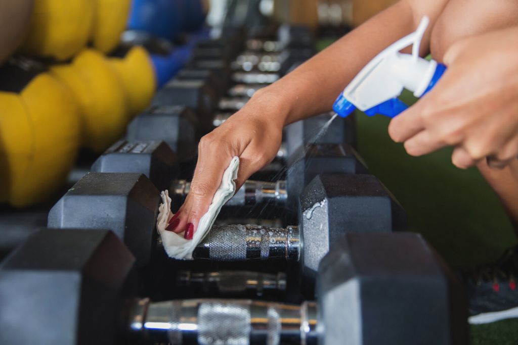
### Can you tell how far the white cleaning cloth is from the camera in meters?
0.636

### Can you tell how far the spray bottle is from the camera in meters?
0.578

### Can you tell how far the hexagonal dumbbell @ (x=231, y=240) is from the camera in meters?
0.655

